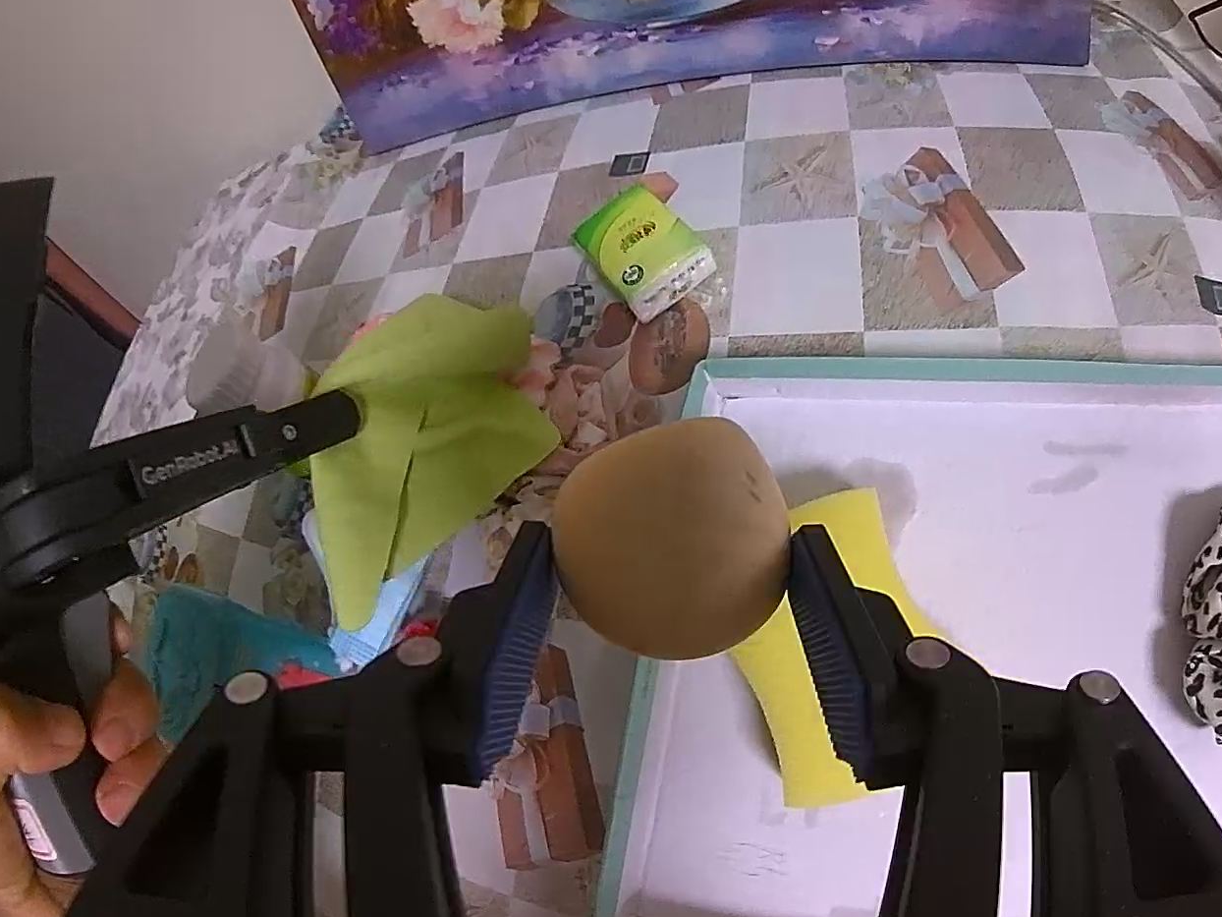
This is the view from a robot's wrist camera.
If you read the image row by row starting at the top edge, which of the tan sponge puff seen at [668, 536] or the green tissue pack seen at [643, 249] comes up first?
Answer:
The green tissue pack.
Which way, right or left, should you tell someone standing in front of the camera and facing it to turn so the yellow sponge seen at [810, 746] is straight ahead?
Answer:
Left.
